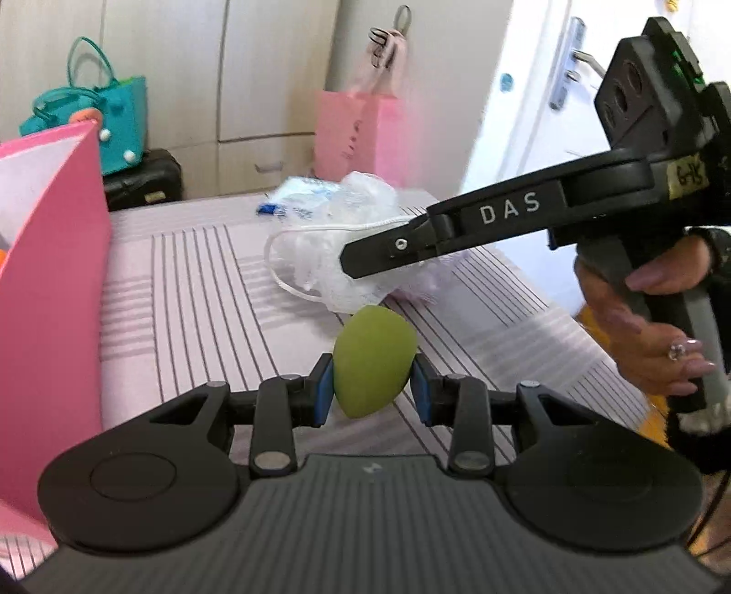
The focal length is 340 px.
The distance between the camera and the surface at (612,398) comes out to 22.0 centimetres.
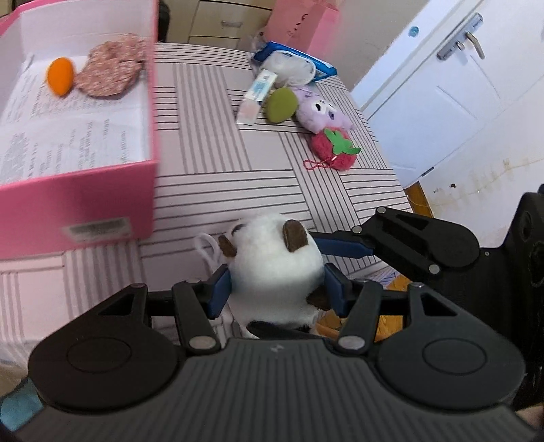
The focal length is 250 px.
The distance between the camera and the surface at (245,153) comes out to 28.3 centimetres.
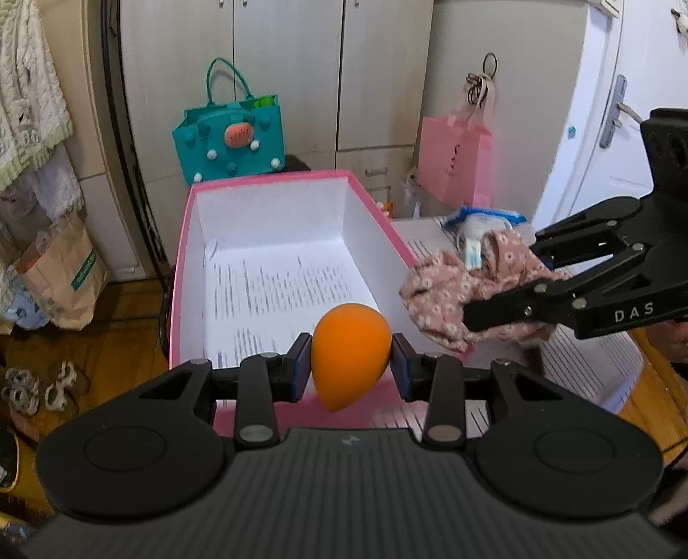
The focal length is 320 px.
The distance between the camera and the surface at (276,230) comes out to 42.9 centimetres.
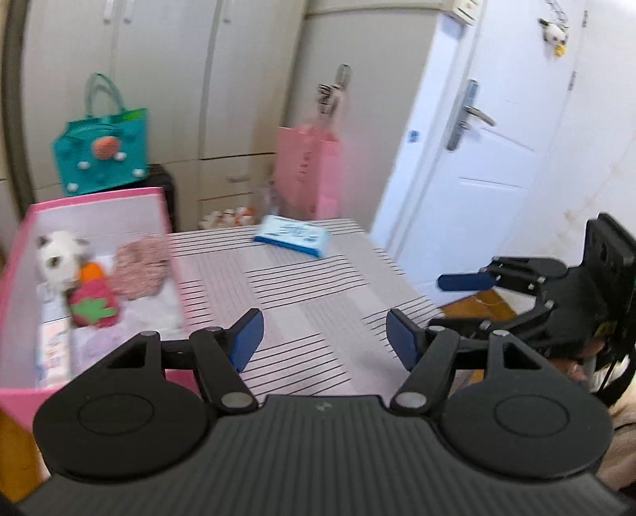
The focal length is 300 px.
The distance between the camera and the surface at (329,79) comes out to 92.3 centimetres.
